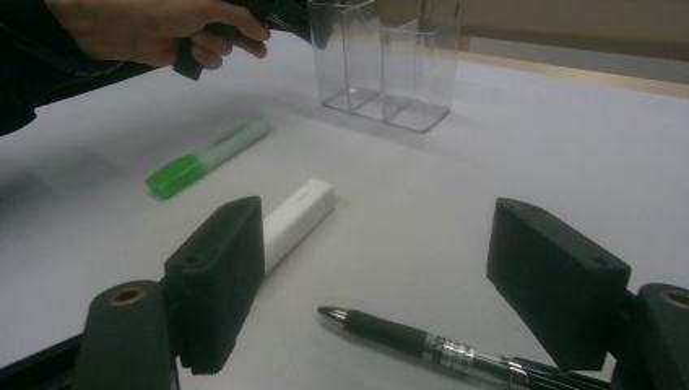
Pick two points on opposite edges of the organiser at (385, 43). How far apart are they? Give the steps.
Physical size ≈ 13.3 cm
Opposite edges: (316, 65), (455, 65)
Size in pixels = 455 − 316 = 139 px
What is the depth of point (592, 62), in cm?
145.2
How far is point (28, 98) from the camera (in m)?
0.274
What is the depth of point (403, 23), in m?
0.322
